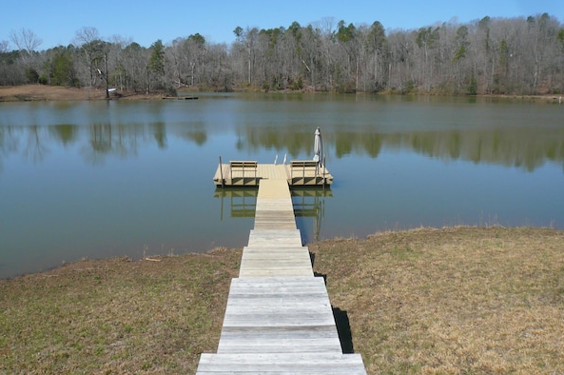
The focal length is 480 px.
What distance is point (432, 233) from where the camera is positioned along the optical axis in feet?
36.1

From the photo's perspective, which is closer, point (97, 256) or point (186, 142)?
point (97, 256)

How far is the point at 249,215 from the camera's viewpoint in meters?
13.9

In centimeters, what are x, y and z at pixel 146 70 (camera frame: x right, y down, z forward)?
(-2155, -1859, 7638)

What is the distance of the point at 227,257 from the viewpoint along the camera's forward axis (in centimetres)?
982

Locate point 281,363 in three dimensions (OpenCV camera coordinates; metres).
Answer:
(-0.01, 1.60, 4.34)

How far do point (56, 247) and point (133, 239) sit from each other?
1.69 metres

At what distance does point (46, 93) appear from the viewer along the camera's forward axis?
6190 centimetres

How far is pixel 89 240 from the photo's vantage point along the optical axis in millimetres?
11465

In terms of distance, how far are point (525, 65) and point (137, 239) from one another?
8158cm

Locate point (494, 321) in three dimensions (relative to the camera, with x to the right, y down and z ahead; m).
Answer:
(2.68, 1.69, 5.97)

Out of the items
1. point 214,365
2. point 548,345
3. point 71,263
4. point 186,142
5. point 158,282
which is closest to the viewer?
point 214,365

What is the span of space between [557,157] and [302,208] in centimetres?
1481

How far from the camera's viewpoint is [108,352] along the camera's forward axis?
18.8ft

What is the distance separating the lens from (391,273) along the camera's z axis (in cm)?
820

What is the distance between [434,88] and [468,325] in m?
79.3

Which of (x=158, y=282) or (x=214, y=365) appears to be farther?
(x=158, y=282)

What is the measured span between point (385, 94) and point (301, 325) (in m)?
77.7

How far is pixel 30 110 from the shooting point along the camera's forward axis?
43.8 metres

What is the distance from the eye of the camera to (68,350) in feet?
19.0

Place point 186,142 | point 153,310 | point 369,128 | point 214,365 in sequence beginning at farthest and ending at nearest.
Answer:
1. point 369,128
2. point 186,142
3. point 153,310
4. point 214,365

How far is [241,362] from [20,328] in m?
3.82

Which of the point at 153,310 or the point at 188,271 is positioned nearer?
the point at 153,310
